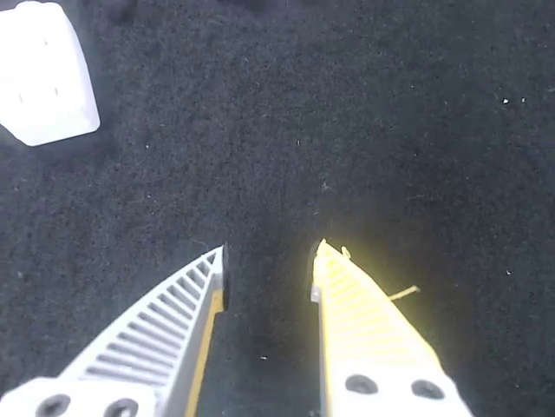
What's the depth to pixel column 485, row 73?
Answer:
I'd estimate 18.4 centimeters.
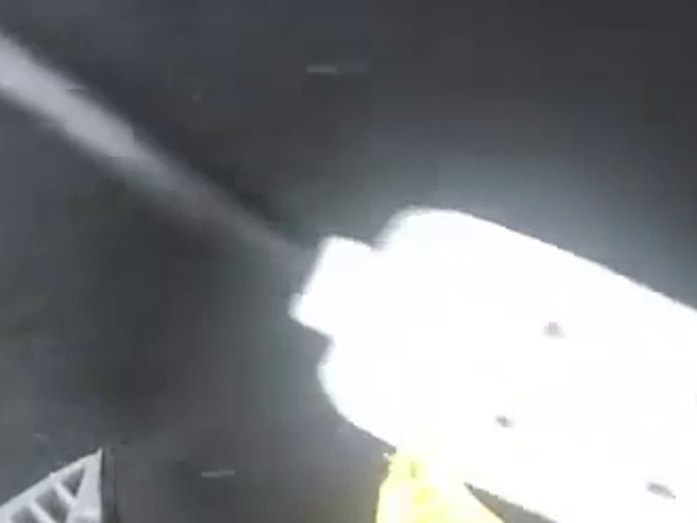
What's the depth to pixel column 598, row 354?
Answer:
I'd estimate 13.5 centimeters.
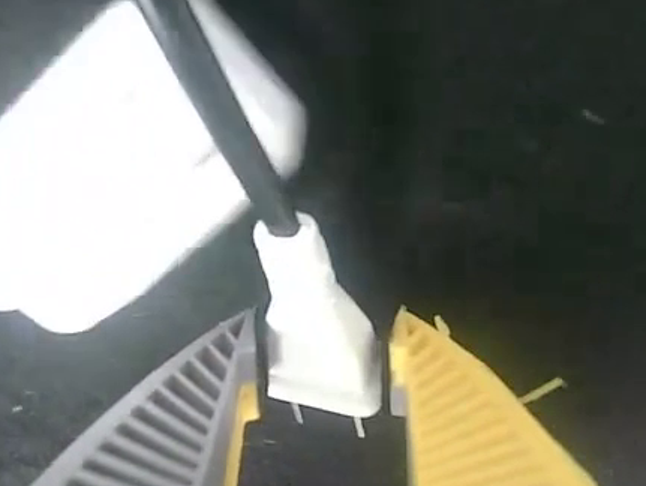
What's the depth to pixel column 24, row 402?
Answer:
I'd estimate 13.9 centimeters.
